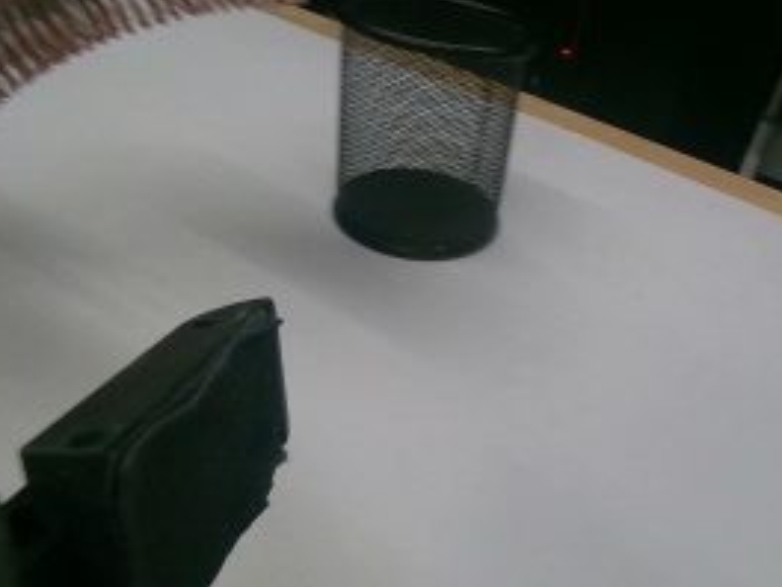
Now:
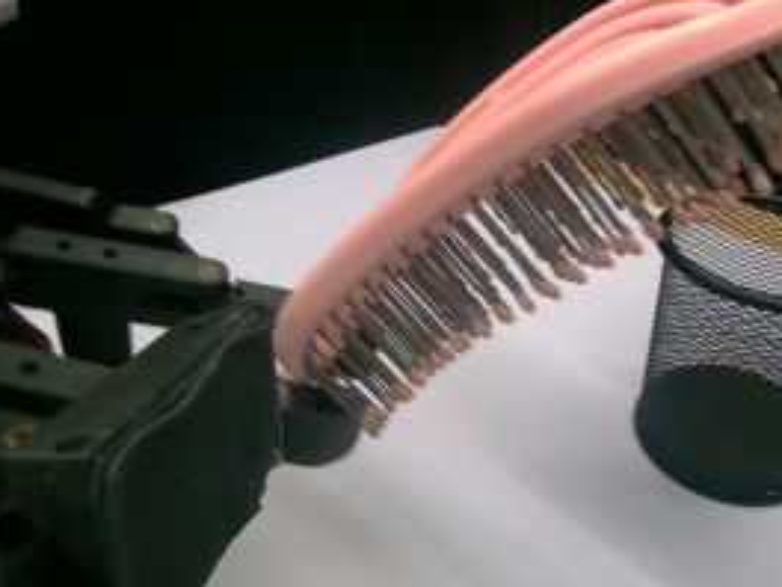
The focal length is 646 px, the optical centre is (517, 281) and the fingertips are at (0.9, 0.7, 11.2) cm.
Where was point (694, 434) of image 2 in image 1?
[386, 214]
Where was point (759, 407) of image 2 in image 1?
[441, 194]
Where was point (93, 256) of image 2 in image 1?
out of view
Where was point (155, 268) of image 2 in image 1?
out of view
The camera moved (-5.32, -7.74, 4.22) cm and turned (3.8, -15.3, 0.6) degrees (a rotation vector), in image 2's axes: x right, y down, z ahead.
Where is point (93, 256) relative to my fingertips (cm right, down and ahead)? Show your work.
Match in image 1: out of view, so can't triangulate
Depth by eye ~ 16.0 cm
Right of the camera = (x - centre x) * depth / focal length = (93 - 517) * 16.0 / 646 = -10.5 cm
Down from the camera = (y - centre y) * depth / focal length = (256 - 281) * 16.0 / 646 = -0.6 cm
Offset = (right, down, depth) - fingertips = (-10.5, -0.6, 16.0) - (0.9, 0.7, 11.2) = (-11.4, -1.3, 4.8) cm
Between the fingers? no
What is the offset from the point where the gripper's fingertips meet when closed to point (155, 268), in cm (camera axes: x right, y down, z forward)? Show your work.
Match in image 1: out of view, so can't triangulate
Depth by eye ~ 16.2 cm
Right of the camera = (x - centre x) * depth / focal length = (155 - 517) * 16.2 / 646 = -9.1 cm
Down from the camera = (y - centre y) * depth / focal length = (268 - 281) * 16.2 / 646 = -0.3 cm
Offset = (right, down, depth) - fingertips = (-9.1, -0.3, 16.2) - (0.9, 0.7, 11.2) = (-10.0, -1.0, 5.0) cm
Between the fingers? no
